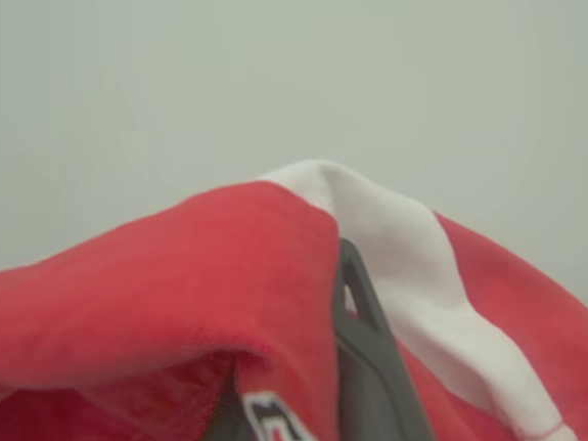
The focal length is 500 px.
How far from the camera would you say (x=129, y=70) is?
615 mm

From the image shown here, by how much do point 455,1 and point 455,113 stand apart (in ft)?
0.400

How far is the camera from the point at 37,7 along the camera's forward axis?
0.602 m

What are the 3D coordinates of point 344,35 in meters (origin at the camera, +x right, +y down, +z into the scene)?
(0.056, -0.211, 0.567)

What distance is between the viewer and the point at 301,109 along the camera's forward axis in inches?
23.81

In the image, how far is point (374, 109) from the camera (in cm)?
59.3

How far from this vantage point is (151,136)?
64.2 centimetres

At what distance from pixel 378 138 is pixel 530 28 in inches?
8.02

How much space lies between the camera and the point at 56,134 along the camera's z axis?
657 millimetres

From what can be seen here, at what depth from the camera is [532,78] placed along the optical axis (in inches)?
21.84

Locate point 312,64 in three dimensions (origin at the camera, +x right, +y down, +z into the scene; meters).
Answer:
(0.020, -0.182, 0.584)

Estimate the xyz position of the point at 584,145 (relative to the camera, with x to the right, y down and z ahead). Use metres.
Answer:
(0.339, -0.088, 0.573)

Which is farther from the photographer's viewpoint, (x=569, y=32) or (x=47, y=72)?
(x=47, y=72)

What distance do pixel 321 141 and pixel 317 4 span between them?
156 millimetres

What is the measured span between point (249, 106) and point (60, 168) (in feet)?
0.885

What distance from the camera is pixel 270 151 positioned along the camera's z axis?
629 mm

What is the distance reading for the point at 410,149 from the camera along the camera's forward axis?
604 mm

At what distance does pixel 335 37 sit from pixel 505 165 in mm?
252

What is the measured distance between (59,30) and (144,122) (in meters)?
0.145
